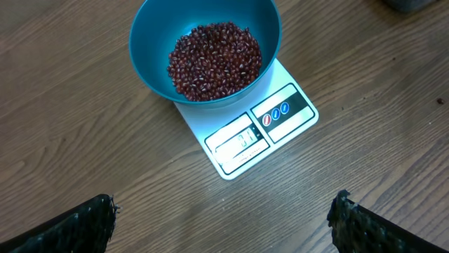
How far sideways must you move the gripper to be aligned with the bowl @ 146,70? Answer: Around 0.091 meters to the left.
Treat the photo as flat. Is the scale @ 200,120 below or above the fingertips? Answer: The scale @ 200,120 appears above the fingertips in the photo.
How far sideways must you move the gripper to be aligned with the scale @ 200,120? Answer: Around 0.033 meters to the left.
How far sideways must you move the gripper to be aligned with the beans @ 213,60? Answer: Around 0.015 meters to the left.
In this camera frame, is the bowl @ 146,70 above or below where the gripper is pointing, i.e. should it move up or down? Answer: Go up.
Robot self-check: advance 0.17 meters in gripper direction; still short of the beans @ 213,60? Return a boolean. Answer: true
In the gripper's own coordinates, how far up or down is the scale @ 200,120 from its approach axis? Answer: Shift 0.054 meters down.
